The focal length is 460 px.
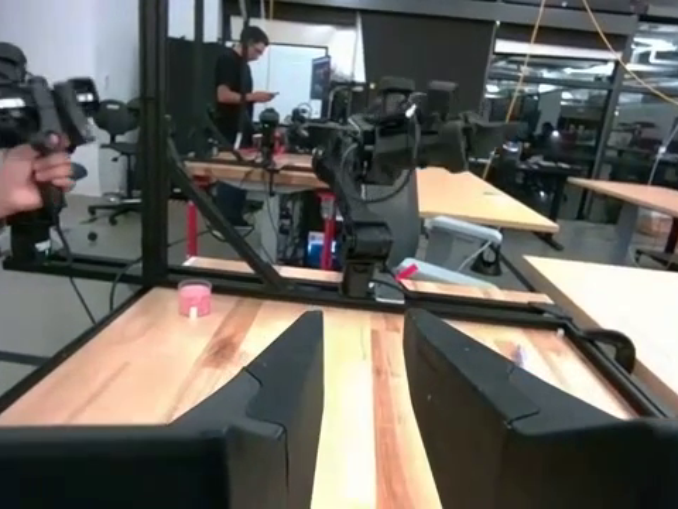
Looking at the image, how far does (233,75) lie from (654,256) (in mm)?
3402

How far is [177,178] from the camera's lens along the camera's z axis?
76.5 centimetres

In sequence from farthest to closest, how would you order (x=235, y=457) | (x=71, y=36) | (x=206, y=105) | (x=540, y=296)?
1. (x=71, y=36)
2. (x=206, y=105)
3. (x=540, y=296)
4. (x=235, y=457)

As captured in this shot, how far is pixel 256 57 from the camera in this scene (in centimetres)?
331.3

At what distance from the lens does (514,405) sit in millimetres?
65

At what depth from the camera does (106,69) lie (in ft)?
12.000

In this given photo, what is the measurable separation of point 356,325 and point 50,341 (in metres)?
1.893

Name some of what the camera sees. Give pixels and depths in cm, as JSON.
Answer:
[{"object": "grey floor", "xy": [13, 332], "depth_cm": 208.7}]

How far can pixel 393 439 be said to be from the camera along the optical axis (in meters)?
0.488

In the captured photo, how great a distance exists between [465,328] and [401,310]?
10.8 centimetres

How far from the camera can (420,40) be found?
14.521 ft

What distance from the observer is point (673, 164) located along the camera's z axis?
3.706 meters

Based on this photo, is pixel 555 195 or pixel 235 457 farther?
pixel 555 195

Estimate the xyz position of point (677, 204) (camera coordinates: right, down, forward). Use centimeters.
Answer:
(202.7, -30.1, 278.0)

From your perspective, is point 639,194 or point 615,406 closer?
point 615,406

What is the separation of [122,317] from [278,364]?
68.8cm

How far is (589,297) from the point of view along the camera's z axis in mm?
961

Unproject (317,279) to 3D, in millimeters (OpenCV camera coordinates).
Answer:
(-42, 46, 877)
